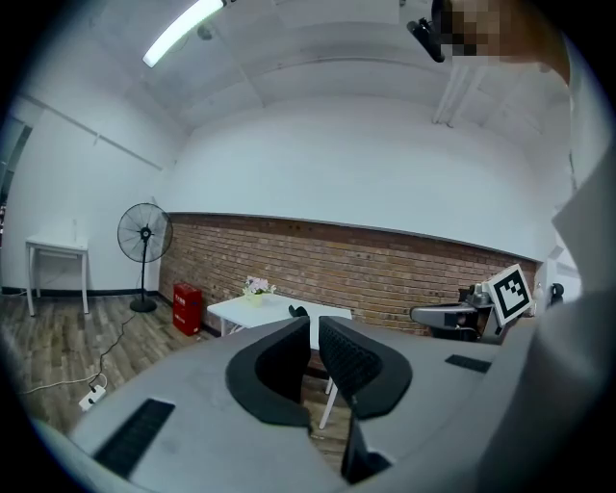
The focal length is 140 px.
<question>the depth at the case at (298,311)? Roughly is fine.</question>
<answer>801 mm.</answer>
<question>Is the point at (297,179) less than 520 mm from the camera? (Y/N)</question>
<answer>N.</answer>
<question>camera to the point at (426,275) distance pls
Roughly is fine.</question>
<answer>1044 mm.</answer>
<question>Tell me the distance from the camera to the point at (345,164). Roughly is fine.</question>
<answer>1183 mm.</answer>
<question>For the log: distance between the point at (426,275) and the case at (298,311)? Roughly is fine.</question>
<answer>1091 mm.</answer>
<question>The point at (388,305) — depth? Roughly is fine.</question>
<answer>1085 mm.</answer>
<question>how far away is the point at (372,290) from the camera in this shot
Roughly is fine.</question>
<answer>1133 mm.</answer>
